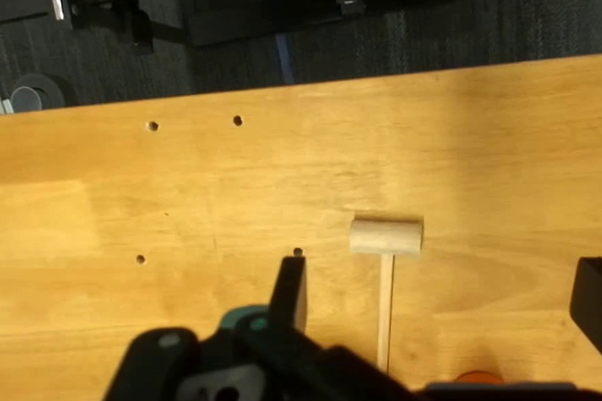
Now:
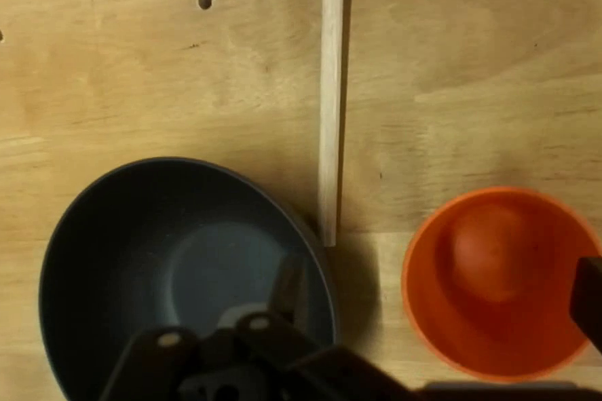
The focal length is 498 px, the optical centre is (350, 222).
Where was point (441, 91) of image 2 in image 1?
[448, 313]
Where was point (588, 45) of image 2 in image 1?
[530, 295]
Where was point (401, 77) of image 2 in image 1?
[425, 304]
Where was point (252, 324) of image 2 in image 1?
on the gripper
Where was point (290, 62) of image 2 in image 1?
[355, 291]
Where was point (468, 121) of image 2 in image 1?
[464, 329]
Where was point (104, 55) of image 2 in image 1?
[225, 278]
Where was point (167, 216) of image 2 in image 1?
hidden
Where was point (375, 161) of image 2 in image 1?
[409, 348]
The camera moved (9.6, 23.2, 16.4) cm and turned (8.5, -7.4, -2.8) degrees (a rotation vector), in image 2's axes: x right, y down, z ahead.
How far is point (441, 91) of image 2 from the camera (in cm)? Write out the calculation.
In image 1: (448, 313)
Lens distortion: small
With the camera's turn undone = (448, 313) rotated by (-8.5, 7.4, 2.8) degrees = (516, 404)
Parallax in y = 404 − 91 = 313 px
Pixels from centre = 404 − 222 = 182 px
Depth = (focal length × move down − pixels from centre × move ahead) / parallax = (498 × 23.2 − 182 × 16.4) / 313 = (11553.6 − 2984.8) / 313 = 8568.8 / 313 = 27.4 cm
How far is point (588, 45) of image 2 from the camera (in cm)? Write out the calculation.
In image 1: (530, 295)
Lens distortion: small
With the camera's turn undone = (530, 295) rotated by (-8.5, 7.4, 2.8) degrees = (609, 391)
Parallax in y = 391 − 45 = 346 px
Pixels from centre = 391 − 222 = 169 px
Depth = (focal length × move down − pixels from centre × move ahead) / parallax = (498 × 23.2 − 169 × 16.4) / 346 = (11553.6 − 2771.6) / 346 = 8782 / 346 = 25.4 cm
